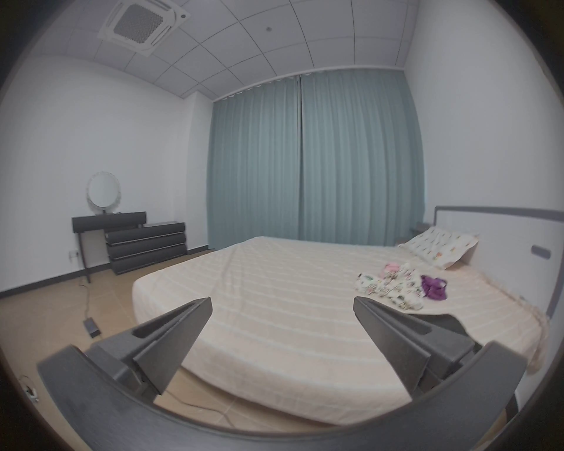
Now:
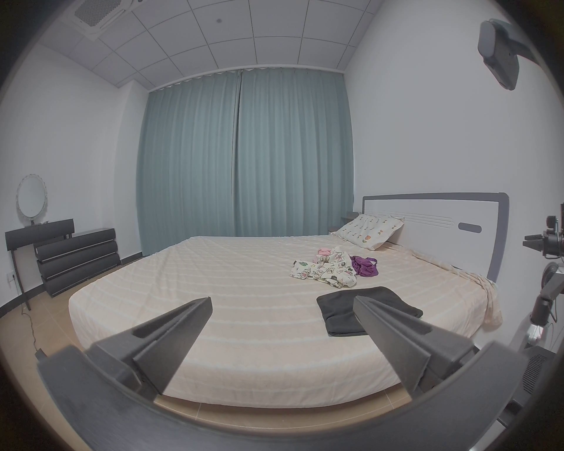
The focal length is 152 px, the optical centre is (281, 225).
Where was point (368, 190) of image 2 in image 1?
[441, 200]
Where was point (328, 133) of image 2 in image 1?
[395, 135]
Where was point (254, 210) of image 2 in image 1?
[318, 215]
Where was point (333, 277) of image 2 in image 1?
[400, 297]
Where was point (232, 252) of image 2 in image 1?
[295, 256]
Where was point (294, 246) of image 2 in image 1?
[359, 256]
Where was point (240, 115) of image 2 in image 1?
[304, 120]
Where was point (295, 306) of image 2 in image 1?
[356, 322]
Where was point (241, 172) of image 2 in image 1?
[307, 177]
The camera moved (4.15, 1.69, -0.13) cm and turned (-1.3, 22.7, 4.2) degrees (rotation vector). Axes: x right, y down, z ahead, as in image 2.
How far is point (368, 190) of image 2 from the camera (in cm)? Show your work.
Match in image 1: (441, 200)
Lens distortion: too large to triangulate
Depth by eye ~ 160.9 cm
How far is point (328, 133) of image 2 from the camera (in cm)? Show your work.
Match in image 1: (395, 135)
Lens distortion: too large to triangulate
Depth by eye ~ 187.9 cm
